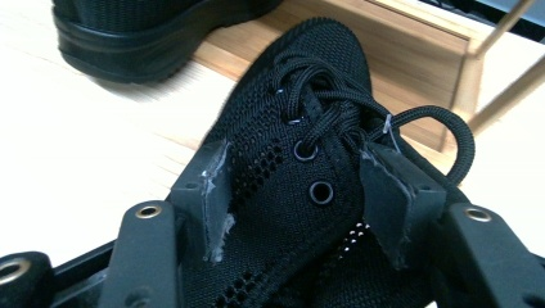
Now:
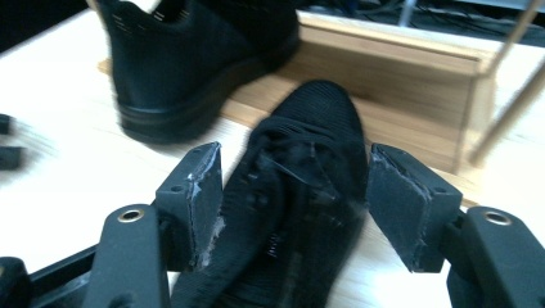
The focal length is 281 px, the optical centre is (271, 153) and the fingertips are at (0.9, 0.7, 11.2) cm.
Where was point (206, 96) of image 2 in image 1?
[179, 29]
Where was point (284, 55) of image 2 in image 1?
[270, 0]
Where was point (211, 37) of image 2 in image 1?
out of view
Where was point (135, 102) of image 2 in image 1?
[84, 19]
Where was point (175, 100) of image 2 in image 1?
[139, 25]
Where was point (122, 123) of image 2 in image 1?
[60, 46]
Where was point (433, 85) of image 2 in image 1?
[425, 59]
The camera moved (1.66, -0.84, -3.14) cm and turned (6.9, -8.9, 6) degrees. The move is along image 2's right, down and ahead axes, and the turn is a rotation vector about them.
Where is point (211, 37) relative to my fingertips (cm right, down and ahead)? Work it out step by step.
In image 1: out of view, so can't triangulate
Depth by eye: about 25.7 cm
Right of the camera = (x - centre x) * depth / focal length = (211 - 271) * 25.7 / 281 = -5.5 cm
Down from the camera = (y - centre y) * depth / focal length = (37 - 153) * 25.7 / 281 = -10.6 cm
From the fingertips = (right, down, depth) - fingertips = (-5.5, -10.6, 25.7) - (0.9, 0.7, 11.2) = (-6.4, -11.3, 14.5) cm
Would the fingertips close on that exact spot? no
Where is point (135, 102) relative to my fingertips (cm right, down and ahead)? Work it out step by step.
In image 1: (84, 19)
Lens distortion: small
Corrected for the turn = (84, 19) rotated by (-6.9, 8.9, -6) degrees = (138, 83)
Shift in y = 83 - 102 = -19 px
Pixels from centre = 83 - 153 = -70 px
Depth = (focal length * move down - pixels from centre * move ahead) / shift = (281 * (-0.84) - (-70) * (-3.14)) / (-19) = (-236.04 - 219.8) / (-19) = -455.84 / (-19) = 24.0 cm
Right of the camera: about -11.8 cm
Down from the camera: about -4.5 cm
From the fingertips = (right, down, depth) - fingertips = (-11.8, -4.5, 24.0) - (0.9, 0.7, 11.2) = (-12.7, -5.2, 12.8) cm
Would the fingertips close on that exact spot? no
